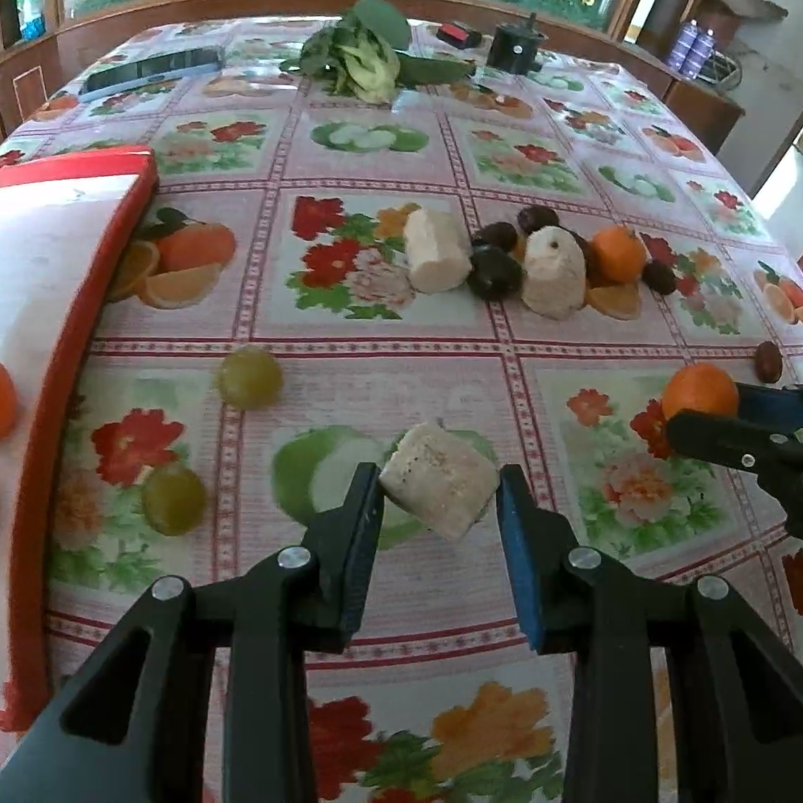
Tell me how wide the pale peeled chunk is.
About 29 mm.
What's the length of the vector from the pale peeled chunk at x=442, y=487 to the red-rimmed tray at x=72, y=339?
Approximately 153 mm.
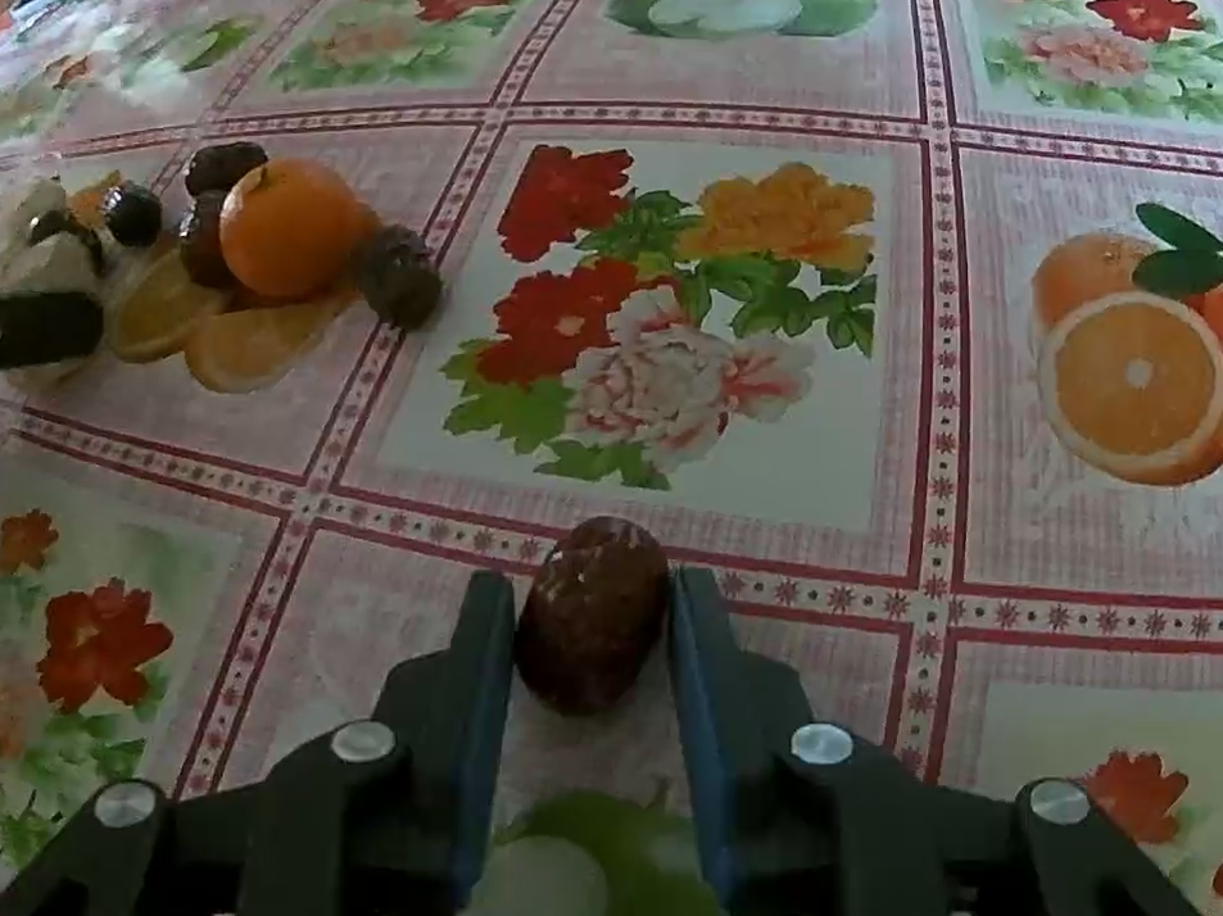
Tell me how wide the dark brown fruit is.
About 20 mm.
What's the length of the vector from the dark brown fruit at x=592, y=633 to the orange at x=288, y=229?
Approximately 118 mm.
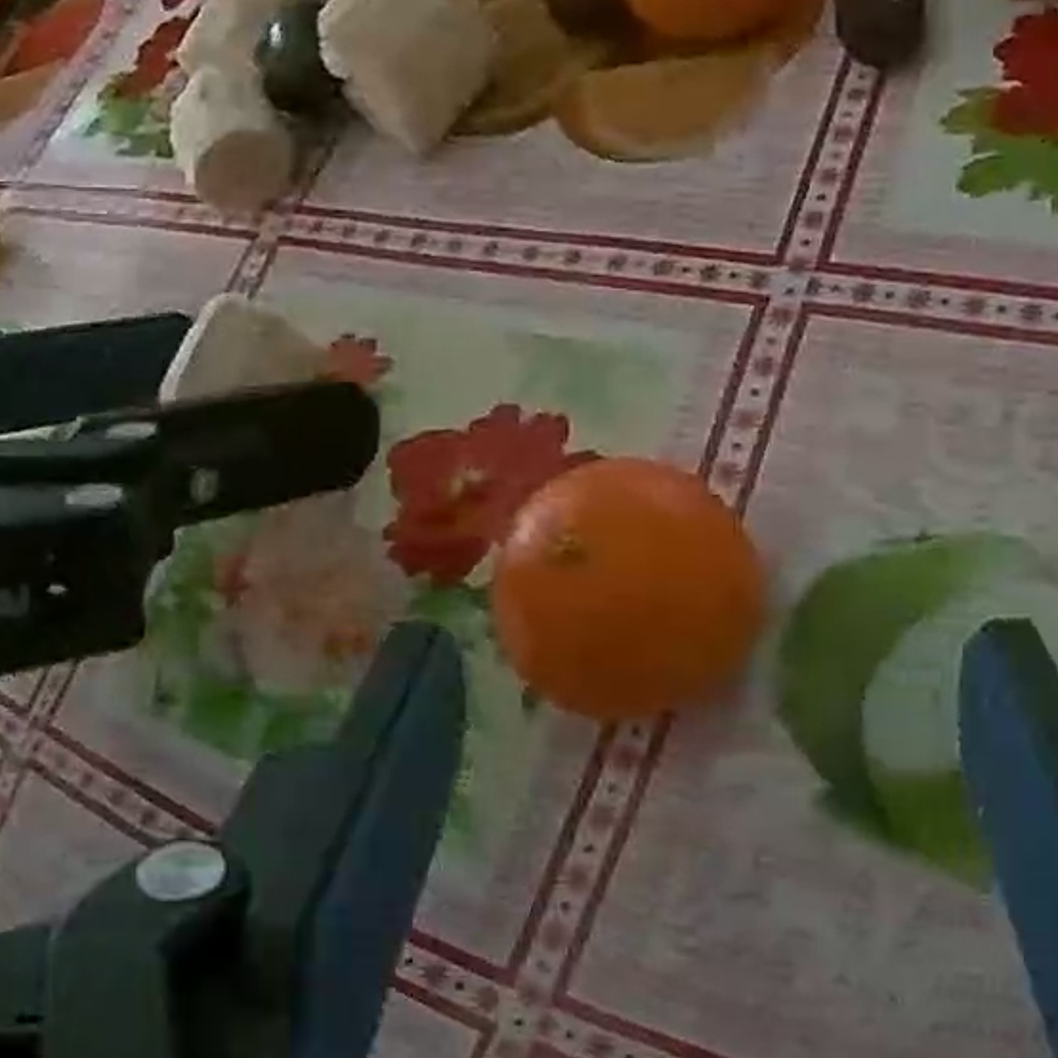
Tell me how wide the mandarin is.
About 37 mm.
